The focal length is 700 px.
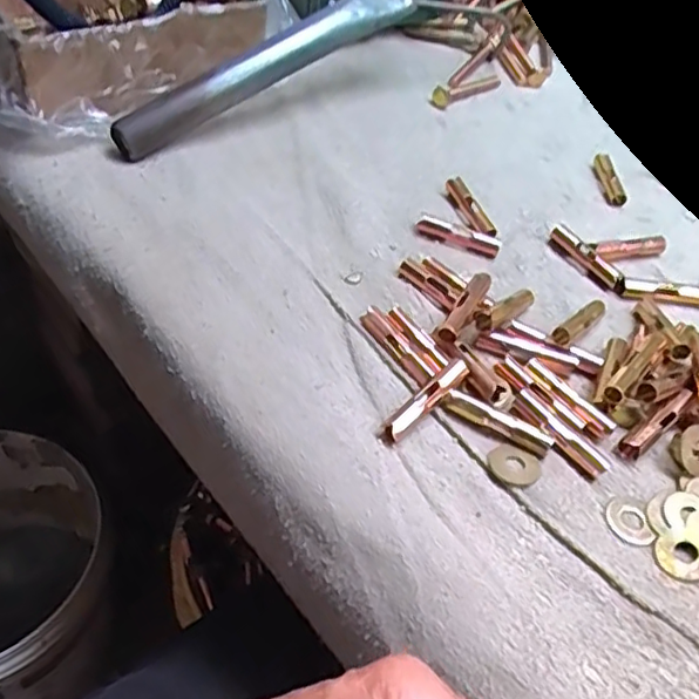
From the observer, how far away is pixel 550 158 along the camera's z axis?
47.4 centimetres

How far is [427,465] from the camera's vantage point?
0.294 meters

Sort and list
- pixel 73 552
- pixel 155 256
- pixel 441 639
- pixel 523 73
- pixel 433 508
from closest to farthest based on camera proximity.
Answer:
1. pixel 441 639
2. pixel 433 508
3. pixel 155 256
4. pixel 523 73
5. pixel 73 552

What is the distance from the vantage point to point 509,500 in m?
0.286

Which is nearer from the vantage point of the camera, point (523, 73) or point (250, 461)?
point (250, 461)

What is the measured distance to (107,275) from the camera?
1.189 feet

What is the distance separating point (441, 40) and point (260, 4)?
0.603 ft

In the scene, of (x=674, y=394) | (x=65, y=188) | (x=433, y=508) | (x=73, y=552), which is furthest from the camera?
(x=73, y=552)

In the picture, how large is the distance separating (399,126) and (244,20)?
0.123 metres

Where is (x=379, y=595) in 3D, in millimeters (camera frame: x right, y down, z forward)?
(11, 92, 264)

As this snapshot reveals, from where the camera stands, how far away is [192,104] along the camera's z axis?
43.2 centimetres

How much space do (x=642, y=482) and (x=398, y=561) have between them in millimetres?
115

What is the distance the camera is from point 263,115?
46.9cm

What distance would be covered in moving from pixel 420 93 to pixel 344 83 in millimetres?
57

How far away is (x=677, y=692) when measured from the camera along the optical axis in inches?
9.43

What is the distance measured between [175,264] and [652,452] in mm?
244

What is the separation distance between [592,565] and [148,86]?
37.6 cm

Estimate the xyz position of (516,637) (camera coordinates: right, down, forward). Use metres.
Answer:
(0.059, 0.101, 0.246)

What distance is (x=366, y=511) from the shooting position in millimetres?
272

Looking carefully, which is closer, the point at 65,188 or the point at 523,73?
the point at 65,188

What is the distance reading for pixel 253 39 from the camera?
1.550 feet

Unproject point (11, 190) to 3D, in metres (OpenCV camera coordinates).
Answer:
(-0.200, -0.094, 0.415)

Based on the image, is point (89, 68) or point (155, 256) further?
point (89, 68)
